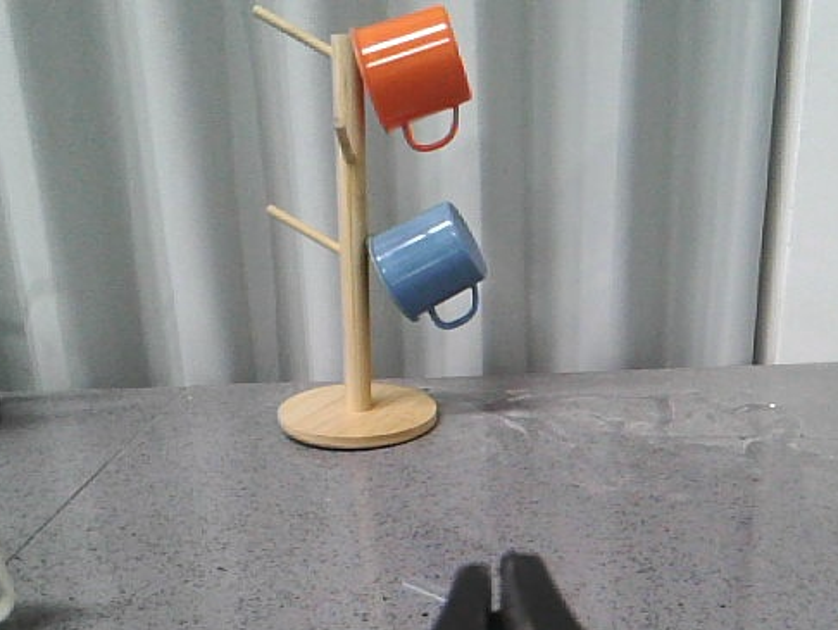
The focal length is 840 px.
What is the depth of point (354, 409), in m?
0.652
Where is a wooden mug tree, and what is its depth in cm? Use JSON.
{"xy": [364, 413], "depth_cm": 65.1}
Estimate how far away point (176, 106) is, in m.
0.703
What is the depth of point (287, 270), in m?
0.776
